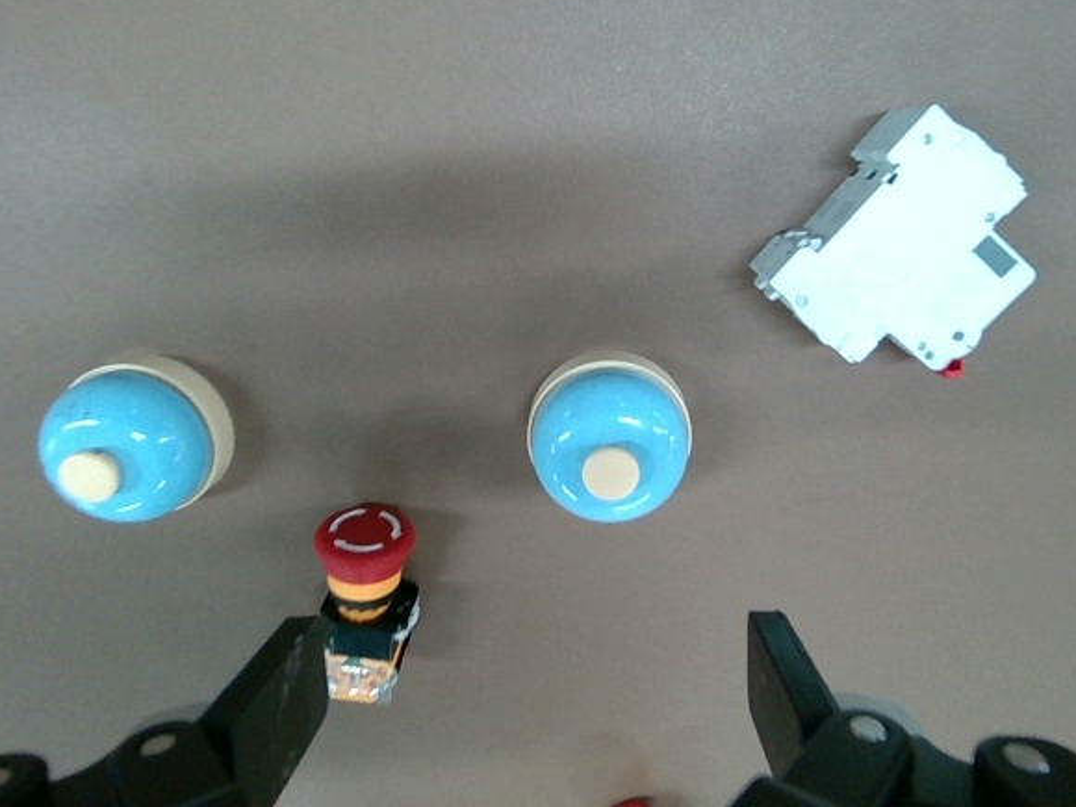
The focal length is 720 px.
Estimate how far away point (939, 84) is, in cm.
24.6
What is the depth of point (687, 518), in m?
0.298
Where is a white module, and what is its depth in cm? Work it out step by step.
Position in the image: (902, 258)
Endpoints: (826, 344), (998, 155)
Span in the image = √((998 - 826)² + (344 - 155)²) = 256 px
Actual span ≈ 7.8 cm
Depth = focal length · actual span / span in the image = 720 · 7.8 / 256 = 21.9 cm
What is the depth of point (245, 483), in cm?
29.6
